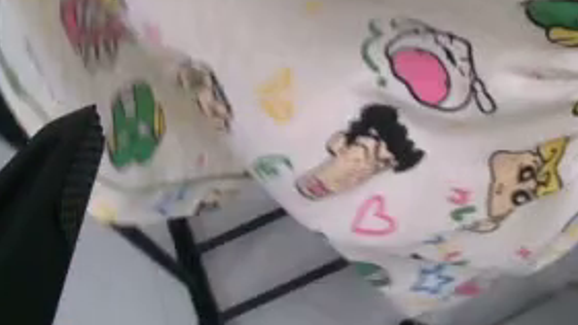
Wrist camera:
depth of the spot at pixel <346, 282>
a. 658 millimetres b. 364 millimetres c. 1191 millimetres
c
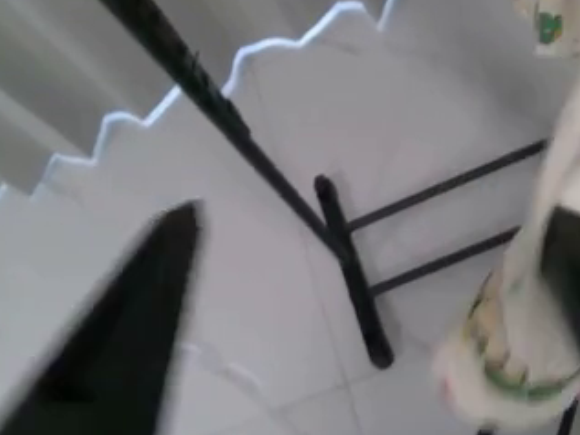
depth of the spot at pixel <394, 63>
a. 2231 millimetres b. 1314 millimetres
b
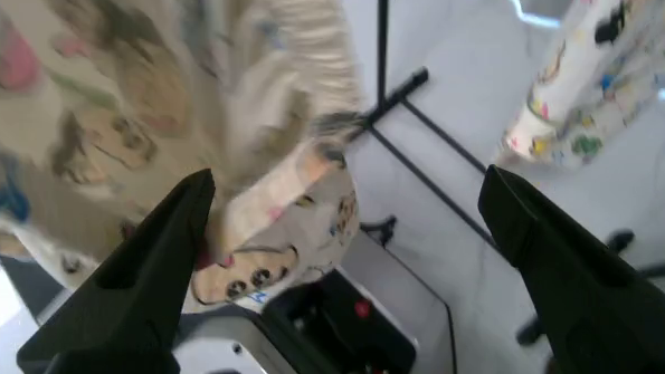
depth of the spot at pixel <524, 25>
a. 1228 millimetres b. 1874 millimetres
a
